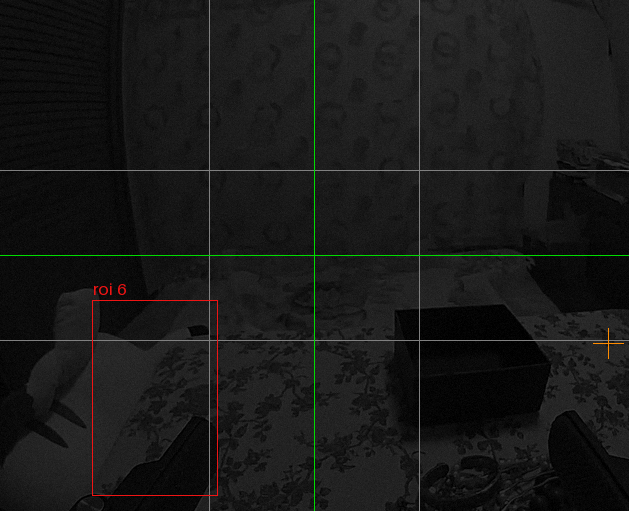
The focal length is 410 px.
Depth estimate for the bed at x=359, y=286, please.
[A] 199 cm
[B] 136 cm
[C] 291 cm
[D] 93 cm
[B]
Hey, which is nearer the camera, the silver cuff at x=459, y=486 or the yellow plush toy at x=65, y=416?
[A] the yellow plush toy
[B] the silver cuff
[B]
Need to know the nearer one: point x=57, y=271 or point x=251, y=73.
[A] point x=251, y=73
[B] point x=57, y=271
[B]
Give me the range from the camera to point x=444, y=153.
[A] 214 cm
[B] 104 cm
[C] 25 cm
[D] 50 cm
[A]
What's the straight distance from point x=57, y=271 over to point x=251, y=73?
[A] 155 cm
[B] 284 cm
[A]
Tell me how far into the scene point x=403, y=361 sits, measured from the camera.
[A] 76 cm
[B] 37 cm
[B]
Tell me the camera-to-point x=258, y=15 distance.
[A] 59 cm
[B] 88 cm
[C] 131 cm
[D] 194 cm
[D]
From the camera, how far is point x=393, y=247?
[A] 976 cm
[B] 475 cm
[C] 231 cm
[C]
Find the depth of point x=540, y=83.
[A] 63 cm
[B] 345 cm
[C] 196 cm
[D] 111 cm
[C]
